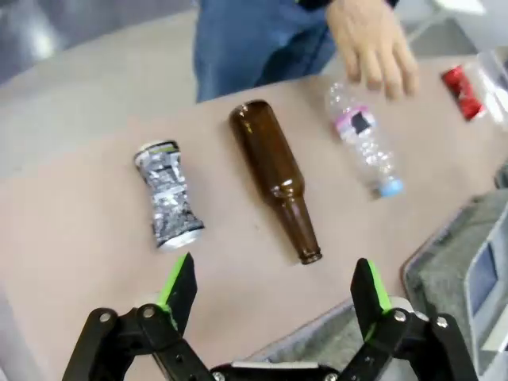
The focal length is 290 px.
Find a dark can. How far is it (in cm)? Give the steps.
Location: (168, 194)
Opposite edges: (154, 143), (183, 245)
Size in the image = √((183 - 154)² + (245 - 143)²) = 106 px
Real size ≈ 11.0 cm
Distance = focal length · real size / size in the image = 290 · 11.0 / 106 = 30.1 cm
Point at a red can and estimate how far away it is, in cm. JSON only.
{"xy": [462, 90], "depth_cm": 48.4}
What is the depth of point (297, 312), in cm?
32.5
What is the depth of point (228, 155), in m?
0.35
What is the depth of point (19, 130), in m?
1.00
